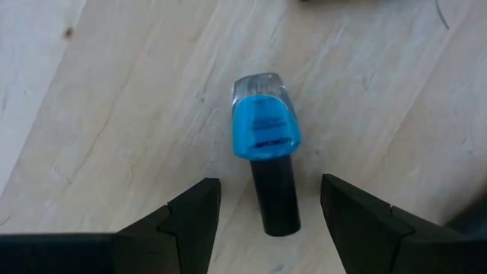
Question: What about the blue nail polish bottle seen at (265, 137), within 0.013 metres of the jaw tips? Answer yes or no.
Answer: No.

